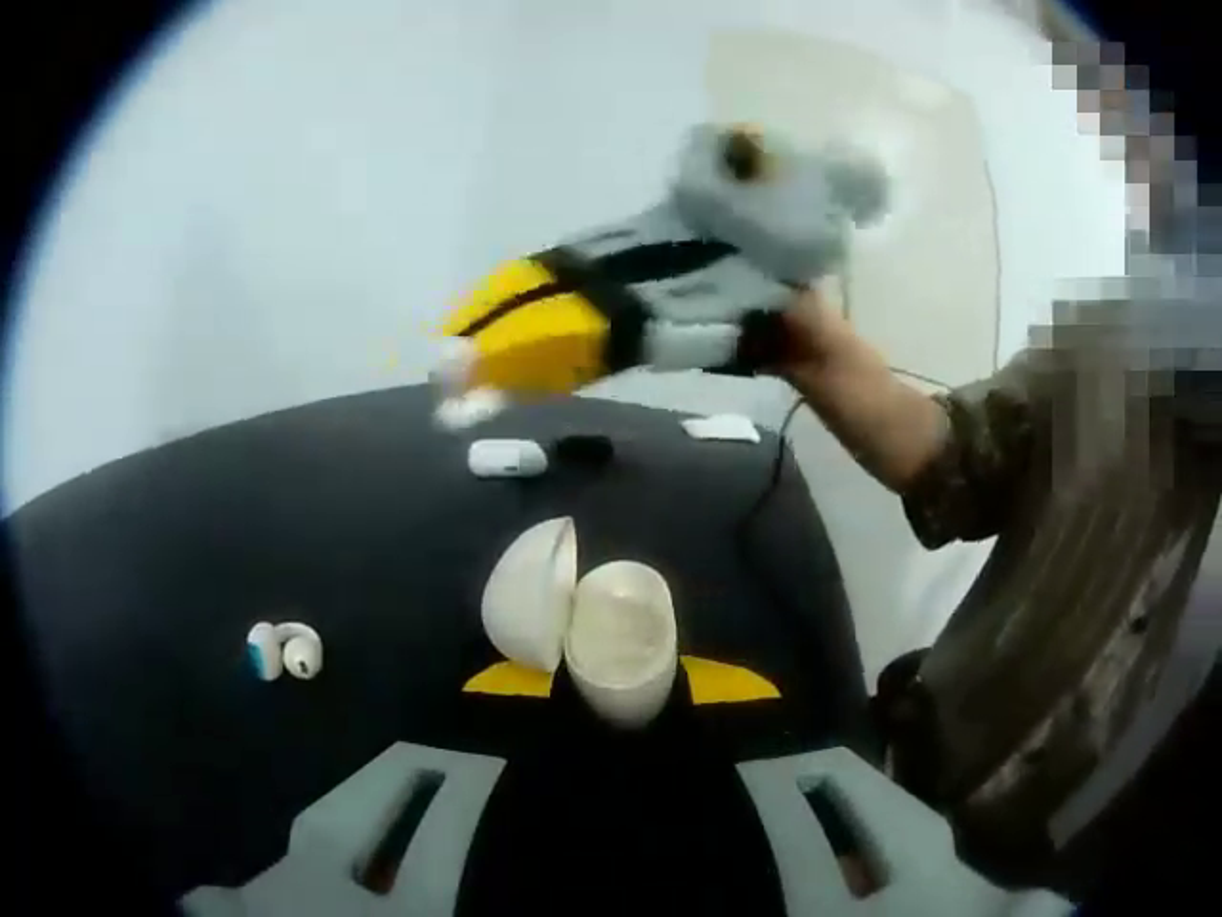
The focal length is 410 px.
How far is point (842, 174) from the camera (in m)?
0.105
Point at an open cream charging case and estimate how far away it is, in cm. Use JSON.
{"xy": [583, 629], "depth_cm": 9.2}
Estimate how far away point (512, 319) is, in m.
0.112
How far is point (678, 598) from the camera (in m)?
0.167
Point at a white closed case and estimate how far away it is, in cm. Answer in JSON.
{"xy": [506, 457], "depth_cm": 28.8}
